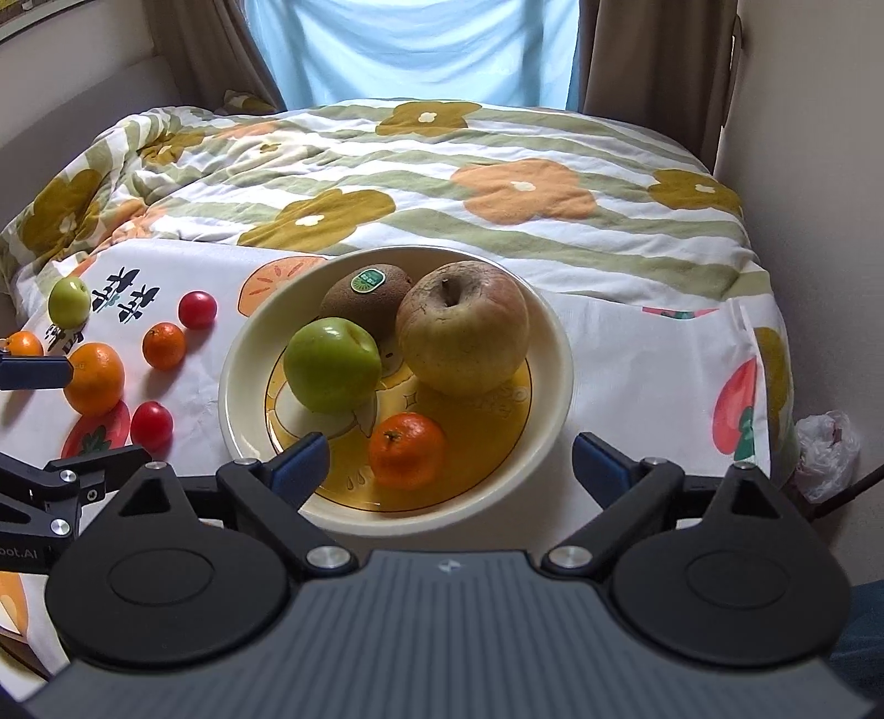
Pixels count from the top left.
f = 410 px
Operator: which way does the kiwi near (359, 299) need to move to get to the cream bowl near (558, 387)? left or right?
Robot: Right
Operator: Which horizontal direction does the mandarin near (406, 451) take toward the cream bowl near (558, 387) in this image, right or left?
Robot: Right
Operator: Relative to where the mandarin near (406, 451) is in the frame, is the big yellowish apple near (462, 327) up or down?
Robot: Up
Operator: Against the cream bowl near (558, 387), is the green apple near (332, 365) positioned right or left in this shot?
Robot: Left
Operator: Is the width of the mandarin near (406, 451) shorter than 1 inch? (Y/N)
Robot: N
